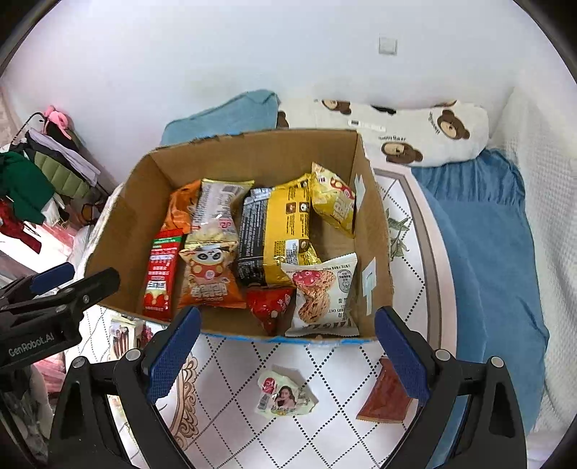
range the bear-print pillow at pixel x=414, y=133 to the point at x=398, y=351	89 cm
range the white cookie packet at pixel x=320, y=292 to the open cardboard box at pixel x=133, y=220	27 cm
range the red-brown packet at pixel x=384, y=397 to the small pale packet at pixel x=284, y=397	11 cm
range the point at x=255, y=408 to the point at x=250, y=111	100 cm
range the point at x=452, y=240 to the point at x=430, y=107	87 cm
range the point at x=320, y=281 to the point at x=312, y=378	11 cm
